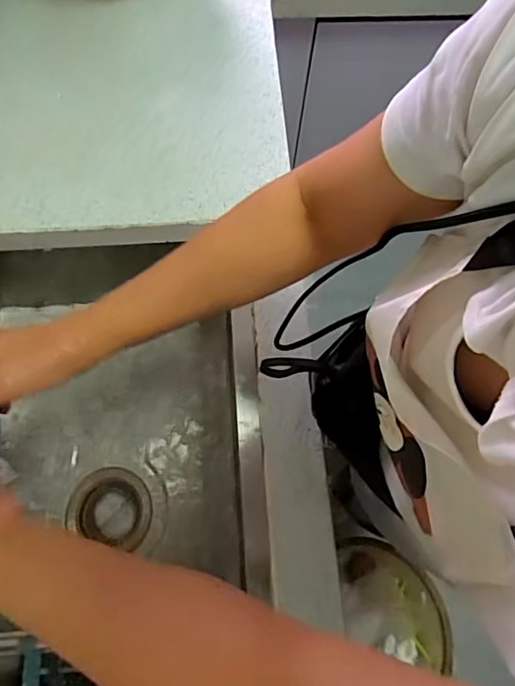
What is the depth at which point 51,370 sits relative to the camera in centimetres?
38.7

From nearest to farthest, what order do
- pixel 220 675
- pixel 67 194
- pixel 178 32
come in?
1. pixel 220 675
2. pixel 67 194
3. pixel 178 32

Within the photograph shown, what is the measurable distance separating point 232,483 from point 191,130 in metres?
0.495

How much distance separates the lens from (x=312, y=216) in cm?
37.8

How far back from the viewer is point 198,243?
414 millimetres

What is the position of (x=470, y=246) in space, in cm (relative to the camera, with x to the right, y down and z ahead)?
(11.8, -5.6, 28.7)

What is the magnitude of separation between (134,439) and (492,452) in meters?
0.613

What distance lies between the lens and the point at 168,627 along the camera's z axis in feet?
1.058

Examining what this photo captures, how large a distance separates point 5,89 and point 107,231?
0.271 metres

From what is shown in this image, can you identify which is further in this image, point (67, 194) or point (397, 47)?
point (397, 47)

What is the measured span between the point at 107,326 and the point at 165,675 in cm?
21.7

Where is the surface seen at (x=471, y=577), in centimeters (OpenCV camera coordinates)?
(11.2, 11.7, 29.7)

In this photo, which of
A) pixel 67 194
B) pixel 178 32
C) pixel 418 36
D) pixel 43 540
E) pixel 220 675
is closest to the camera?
pixel 220 675

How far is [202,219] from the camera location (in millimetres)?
663

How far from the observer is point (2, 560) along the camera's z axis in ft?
1.172

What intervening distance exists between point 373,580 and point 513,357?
0.927 metres

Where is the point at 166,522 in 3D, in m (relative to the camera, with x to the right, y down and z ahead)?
(-0.119, 0.227, 0.758)

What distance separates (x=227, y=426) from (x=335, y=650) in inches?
19.23

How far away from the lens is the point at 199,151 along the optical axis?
2.249ft

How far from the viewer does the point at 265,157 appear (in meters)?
0.687

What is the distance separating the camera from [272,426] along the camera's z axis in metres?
0.601

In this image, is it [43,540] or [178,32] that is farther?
[178,32]
